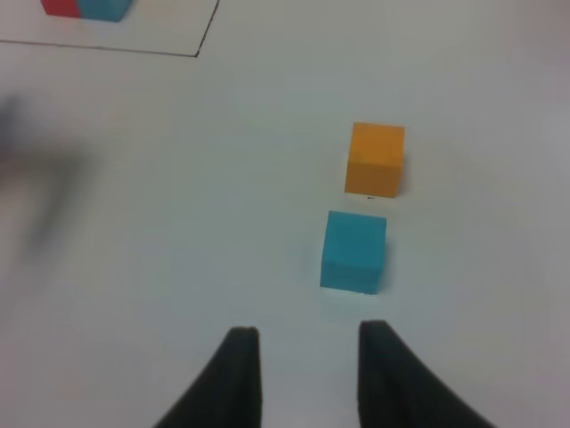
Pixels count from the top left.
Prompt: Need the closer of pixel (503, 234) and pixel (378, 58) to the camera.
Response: Pixel (503, 234).

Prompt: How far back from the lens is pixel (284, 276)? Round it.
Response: About 39 centimetres.

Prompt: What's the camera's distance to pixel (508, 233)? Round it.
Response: About 41 centimetres.

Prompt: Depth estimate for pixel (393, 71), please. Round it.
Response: About 53 centimetres.

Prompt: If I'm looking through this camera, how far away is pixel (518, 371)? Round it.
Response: About 34 centimetres.

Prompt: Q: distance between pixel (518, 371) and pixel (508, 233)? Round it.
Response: About 11 centimetres.

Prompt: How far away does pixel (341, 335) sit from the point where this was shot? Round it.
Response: About 36 centimetres.

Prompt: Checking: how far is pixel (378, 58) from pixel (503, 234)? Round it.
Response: About 23 centimetres.

